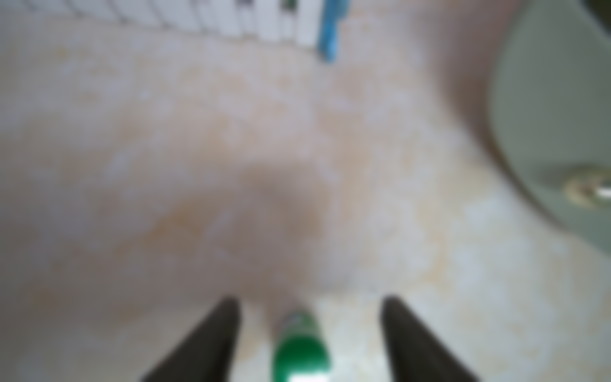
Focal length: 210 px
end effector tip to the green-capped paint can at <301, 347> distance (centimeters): 3
